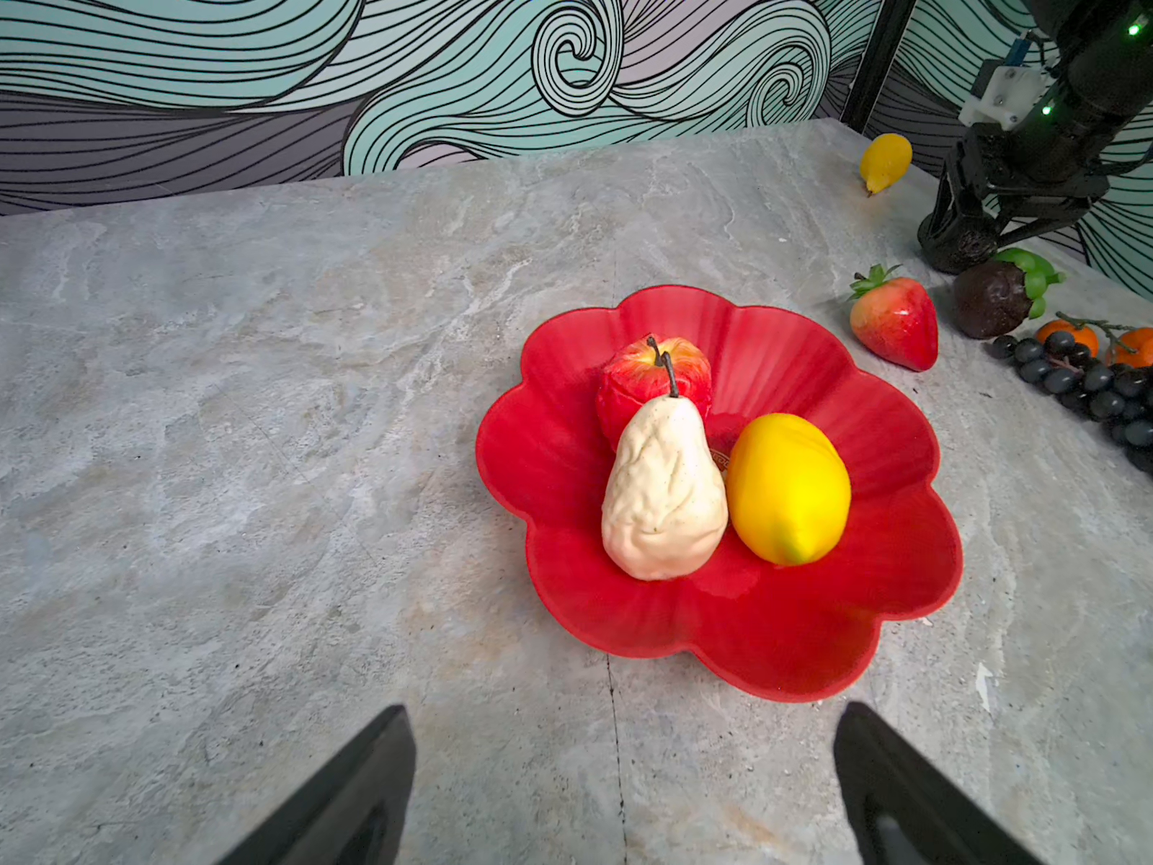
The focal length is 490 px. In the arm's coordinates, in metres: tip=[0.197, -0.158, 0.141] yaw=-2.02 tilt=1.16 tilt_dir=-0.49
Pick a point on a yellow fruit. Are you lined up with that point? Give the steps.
Yellow fruit: at (785, 476)
Where the gripper would land if it went straight down: (589, 808)
Gap right in the image ≈ 0.090 m
Gap up in the image ≈ 0.120 m
Image right, in the arm's axes = (cos(yaw), sin(yaw)) = (cos(-2.02), sin(-2.02)) = (-0.434, -0.901)
Image up, in the arm's axes = (-sin(yaw), cos(yaw)) = (0.901, -0.434)
Move = gap right × image right + gap up × image up = 0.090 × (-0.434, -0.901) + 0.120 × (0.901, -0.434) = (0.069, -0.133) m
Goal = tip + move = (0.197, -0.158) + (0.069, -0.133) = (0.266, -0.291) m
Distance to move = √(0.069² + (-0.133)²) = 0.150 m
Lined up (within 0.02 m)? 0.150 ≥ 0.02, so no
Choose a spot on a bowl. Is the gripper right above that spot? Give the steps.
Bowl: at (780, 628)
Where the gripper would land if it went straight down: (589, 808)
Gap right in the image ≈ 0.088 m
Gap up in the image ≈ 0.064 m
Image right, in the arm's axes = (cos(yaw), sin(yaw)) = (cos(-2.02), sin(-2.02)) = (-0.434, -0.901)
Image up, in the arm's axes = (-sin(yaw), cos(yaw)) = (0.901, -0.434)
Move = gap right × image right + gap up × image up = 0.088 × (-0.434, -0.901) + 0.064 × (0.901, -0.434) = (0.019, -0.107) m
Goal = tip + move = (0.197, -0.158) + (0.019, -0.107) = (0.216, -0.265) m
Distance to move = √(0.019² + (-0.107)²) = 0.109 m
Lined up (within 0.02 m)? 0.109 ≥ 0.02, so no
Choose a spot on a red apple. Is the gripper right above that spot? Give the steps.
Red apple: at (631, 376)
Where the gripper would land if it went straight down: (589, 808)
Gap right in the image ≈ 0.014 m
Gap up in the image ≈ 0.174 m
Image right, in the arm's axes = (cos(yaw), sin(yaw)) = (cos(-2.02), sin(-2.02)) = (-0.434, -0.901)
Image up, in the arm's axes = (-sin(yaw), cos(yaw)) = (0.901, -0.434)
Move = gap right × image right + gap up × image up = 0.014 × (-0.434, -0.901) + 0.174 × (0.901, -0.434) = (0.151, -0.088) m
Goal = tip + move = (0.197, -0.158) + (0.151, -0.088) = (0.348, -0.246) m
Distance to move = √(0.151² + (-0.088)²) = 0.175 m
Lined up (within 0.02 m)? 0.175 ≥ 0.02, so no
